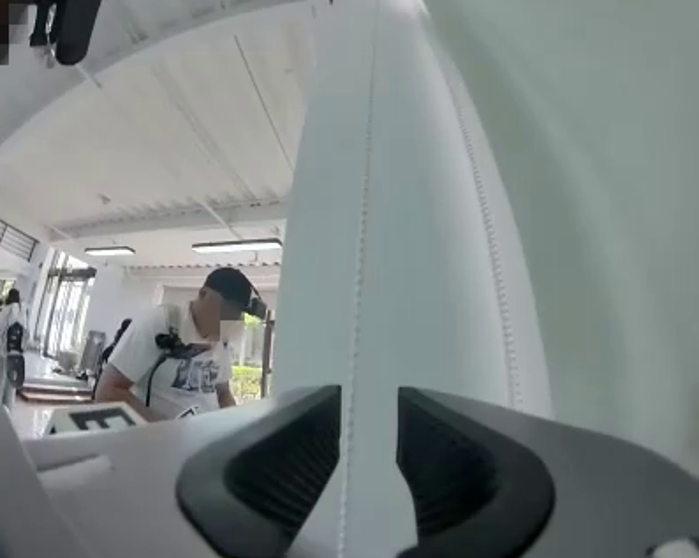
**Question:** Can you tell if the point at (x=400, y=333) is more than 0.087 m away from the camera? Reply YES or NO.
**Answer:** YES.

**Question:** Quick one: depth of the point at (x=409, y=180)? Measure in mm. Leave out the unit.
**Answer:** 231

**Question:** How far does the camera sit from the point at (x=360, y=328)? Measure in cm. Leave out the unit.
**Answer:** 19.6

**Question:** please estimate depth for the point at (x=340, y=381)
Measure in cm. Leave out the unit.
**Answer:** 18.6

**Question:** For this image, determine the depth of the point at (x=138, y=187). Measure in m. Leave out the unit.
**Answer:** 2.499

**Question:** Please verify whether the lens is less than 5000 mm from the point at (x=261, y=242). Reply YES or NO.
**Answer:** YES.

